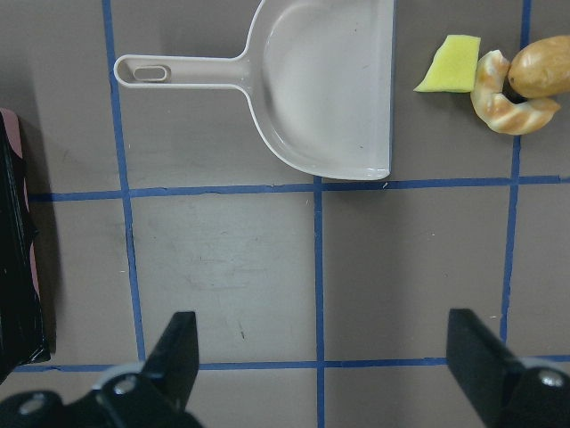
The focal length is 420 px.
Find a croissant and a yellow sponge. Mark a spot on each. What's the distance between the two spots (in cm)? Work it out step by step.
Croissant: at (505, 116), depth ~ 46.4 cm
Yellow sponge: at (451, 69), depth ~ 45.0 cm
Difference across the image ~ 8.1 cm
Depth difference = 46.4 - 45.0 = 1.4 cm
Total distance = sqrt(difference across the image**2 + depth difference**2) = sqrt(8.1**2 + 1.4**2) = 8.2 cm
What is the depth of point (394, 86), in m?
0.485
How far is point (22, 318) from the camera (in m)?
0.493
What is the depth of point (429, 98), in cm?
48.7
